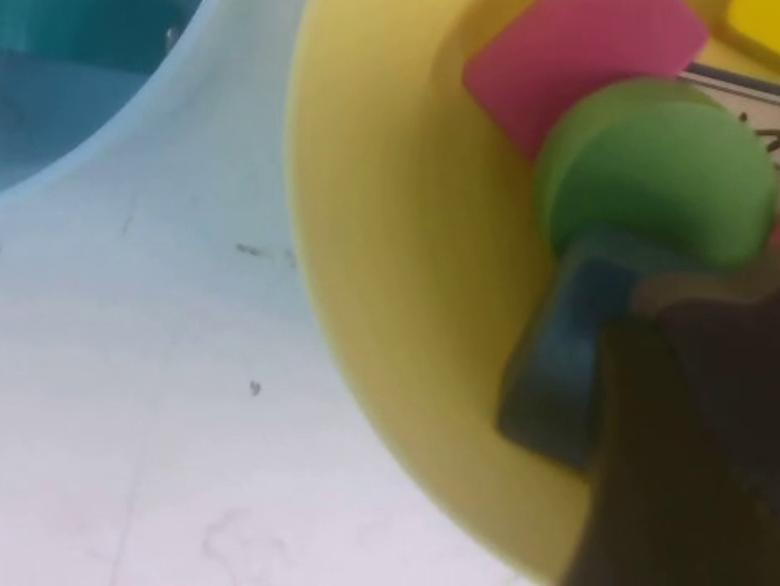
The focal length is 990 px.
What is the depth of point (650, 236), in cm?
14.1
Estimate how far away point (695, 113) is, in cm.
14.0
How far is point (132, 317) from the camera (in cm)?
18.0
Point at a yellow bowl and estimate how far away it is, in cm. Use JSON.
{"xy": [391, 289], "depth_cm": 15.0}
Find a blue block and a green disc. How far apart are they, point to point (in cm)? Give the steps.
Blue block: pixel (573, 339), depth ~ 13.2 cm
Green disc: pixel (655, 174), depth ~ 14.1 cm
Offset across the image ~ 2.6 cm
Depth offset = 14.1 - 13.2 = 0.9 cm
Total distance = sqrt(offset across the image**2 + depth offset**2) = sqrt(2.6**2 + 0.9**2) = 2.8 cm
